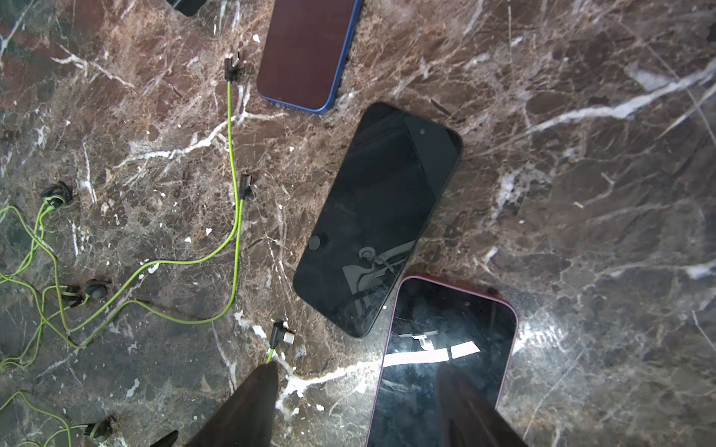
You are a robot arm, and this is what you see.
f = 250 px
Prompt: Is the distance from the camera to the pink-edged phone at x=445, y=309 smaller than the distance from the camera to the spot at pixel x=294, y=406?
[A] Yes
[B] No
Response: A

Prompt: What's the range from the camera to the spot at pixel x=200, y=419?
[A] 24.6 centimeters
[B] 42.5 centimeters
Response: A

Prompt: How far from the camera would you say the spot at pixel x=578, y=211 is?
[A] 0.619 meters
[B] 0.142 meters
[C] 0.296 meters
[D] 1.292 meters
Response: B

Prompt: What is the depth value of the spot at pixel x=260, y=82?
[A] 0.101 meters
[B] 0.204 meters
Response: B

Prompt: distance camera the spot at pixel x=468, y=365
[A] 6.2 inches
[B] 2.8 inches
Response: A

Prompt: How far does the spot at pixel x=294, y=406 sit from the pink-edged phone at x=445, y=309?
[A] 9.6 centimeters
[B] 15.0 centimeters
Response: B

